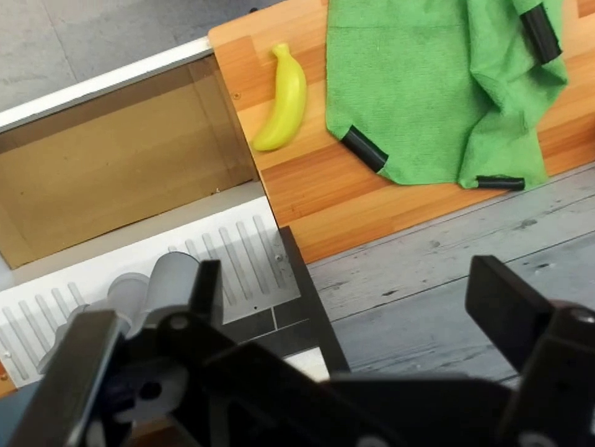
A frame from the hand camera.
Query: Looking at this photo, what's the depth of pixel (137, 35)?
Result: It's about 888 millimeters away.
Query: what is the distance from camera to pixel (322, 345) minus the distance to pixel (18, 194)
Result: Estimated -239 millimeters.
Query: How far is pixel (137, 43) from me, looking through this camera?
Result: 892 millimeters, roughly.
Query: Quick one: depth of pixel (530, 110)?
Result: Roughly 425 millimeters from the viewpoint.
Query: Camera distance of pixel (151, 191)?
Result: Estimated at 522 millimeters.
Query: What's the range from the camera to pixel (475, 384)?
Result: About 97 millimeters from the camera.
